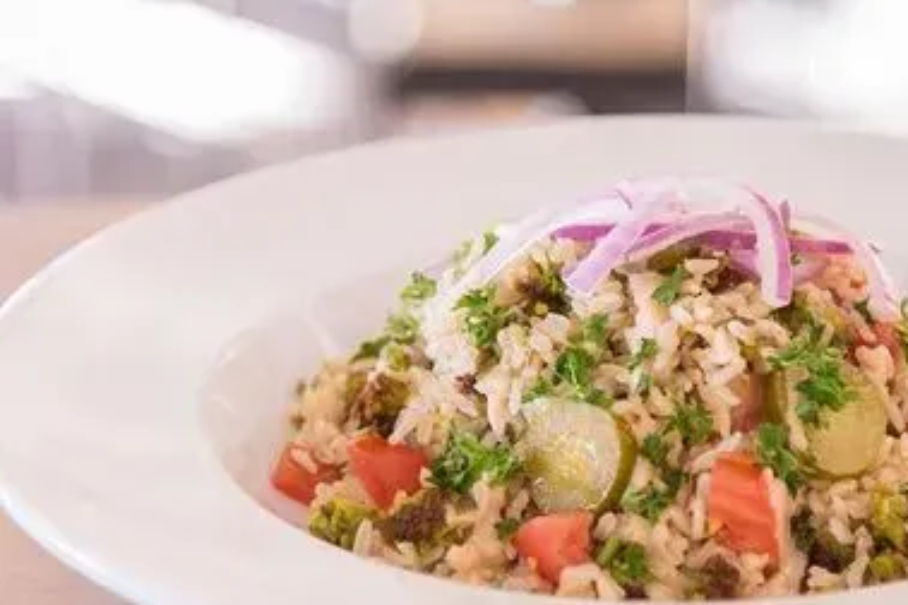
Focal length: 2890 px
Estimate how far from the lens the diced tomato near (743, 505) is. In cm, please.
56.3 cm
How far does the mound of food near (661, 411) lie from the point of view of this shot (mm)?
579 mm
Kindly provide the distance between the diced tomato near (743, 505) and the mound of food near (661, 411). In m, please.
0.029 m
